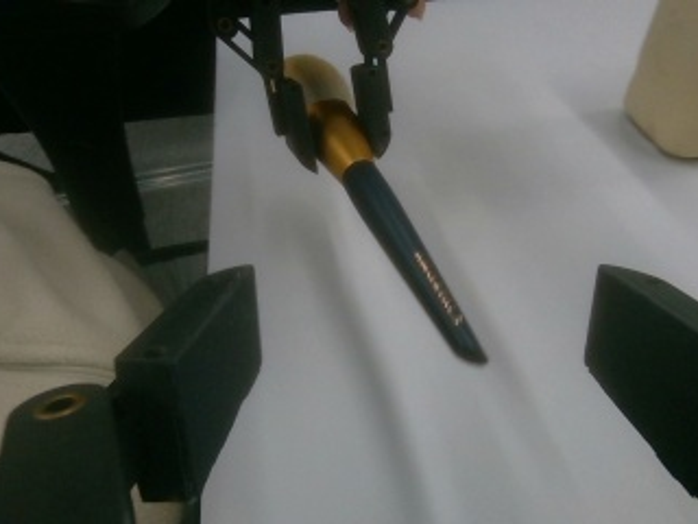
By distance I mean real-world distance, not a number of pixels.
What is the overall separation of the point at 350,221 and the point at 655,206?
189 millimetres

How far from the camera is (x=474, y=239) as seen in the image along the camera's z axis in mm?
273

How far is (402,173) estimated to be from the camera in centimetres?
31.8

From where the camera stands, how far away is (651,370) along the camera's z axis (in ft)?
0.258

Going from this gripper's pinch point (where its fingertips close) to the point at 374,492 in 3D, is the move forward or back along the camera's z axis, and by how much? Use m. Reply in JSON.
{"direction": "forward", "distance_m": 0.075}

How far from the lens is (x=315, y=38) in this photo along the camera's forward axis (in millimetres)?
464

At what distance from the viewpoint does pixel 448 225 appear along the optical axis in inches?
11.10

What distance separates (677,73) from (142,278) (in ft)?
1.245

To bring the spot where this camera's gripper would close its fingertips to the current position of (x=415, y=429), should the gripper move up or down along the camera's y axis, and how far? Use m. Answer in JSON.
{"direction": "down", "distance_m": 0.065}

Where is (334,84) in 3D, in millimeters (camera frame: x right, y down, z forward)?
(-7, -88, 236)

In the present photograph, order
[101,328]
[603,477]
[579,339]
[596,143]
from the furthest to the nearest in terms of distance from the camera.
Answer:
[596,143], [101,328], [579,339], [603,477]

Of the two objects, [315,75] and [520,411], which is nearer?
[520,411]

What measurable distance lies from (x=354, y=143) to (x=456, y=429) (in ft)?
0.434

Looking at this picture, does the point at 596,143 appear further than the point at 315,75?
Yes

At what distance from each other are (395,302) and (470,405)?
6.5 centimetres

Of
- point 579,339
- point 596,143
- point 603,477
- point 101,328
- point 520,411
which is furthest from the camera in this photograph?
point 596,143

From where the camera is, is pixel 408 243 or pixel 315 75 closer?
pixel 408 243

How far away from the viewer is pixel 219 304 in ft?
0.272

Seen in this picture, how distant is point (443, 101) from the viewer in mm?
376

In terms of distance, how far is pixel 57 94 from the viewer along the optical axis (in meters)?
0.398

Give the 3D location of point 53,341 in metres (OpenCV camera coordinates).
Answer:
(-0.138, 0.037, 0.231)

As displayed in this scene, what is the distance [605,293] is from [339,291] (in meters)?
0.174

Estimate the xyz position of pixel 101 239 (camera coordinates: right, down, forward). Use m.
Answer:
(-0.250, -0.023, 0.497)

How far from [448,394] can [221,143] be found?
248 mm

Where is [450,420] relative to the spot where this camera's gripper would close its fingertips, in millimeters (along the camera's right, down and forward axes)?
(28, 62, 91)

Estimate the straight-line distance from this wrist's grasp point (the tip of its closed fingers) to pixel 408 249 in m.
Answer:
0.071

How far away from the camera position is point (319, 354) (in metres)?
0.230
